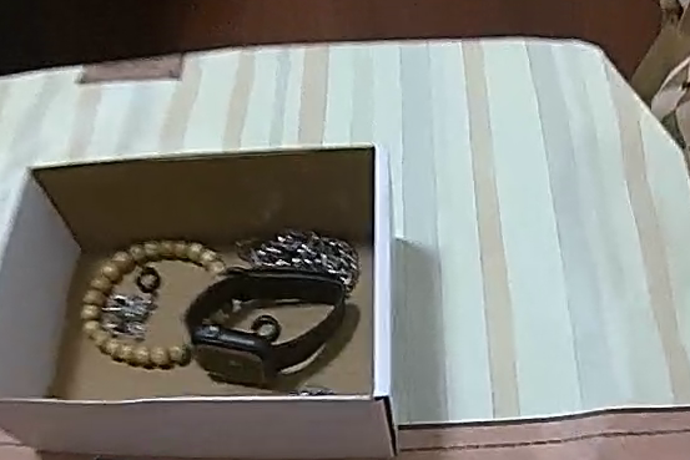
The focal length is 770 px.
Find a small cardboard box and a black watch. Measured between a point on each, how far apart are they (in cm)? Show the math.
Small cardboard box: pixel (41, 379), depth ≈ 32.8 cm
Black watch: pixel (243, 357), depth ≈ 31.7 cm
Gap in the image plane ≈ 11.0 cm
Depth gap = 32.8 − 31.7 = 1.1 cm
Total distance = √(gap in the image plane² + depth gap²) = √(11.0² + 1.1²) = 11.1 cm
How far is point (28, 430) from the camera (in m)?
0.291
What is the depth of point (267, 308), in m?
0.362
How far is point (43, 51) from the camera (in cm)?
111.3
